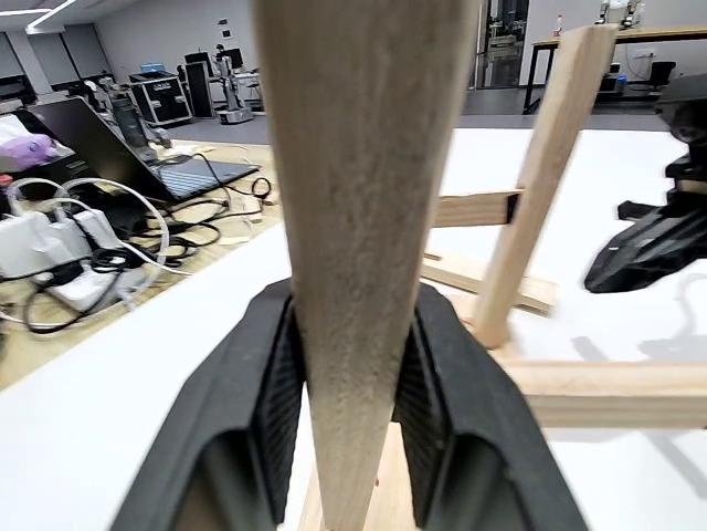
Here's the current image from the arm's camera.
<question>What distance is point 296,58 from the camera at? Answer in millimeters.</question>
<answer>38mm.</answer>
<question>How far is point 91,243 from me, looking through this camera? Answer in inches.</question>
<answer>18.8in.</answer>
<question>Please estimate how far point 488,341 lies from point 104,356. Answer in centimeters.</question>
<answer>38.7cm.</answer>
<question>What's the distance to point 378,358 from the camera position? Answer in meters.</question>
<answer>0.068m.</answer>
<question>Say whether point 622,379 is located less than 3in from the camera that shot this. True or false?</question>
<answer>False.</answer>
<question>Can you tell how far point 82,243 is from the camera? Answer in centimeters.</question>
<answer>45.7cm.</answer>
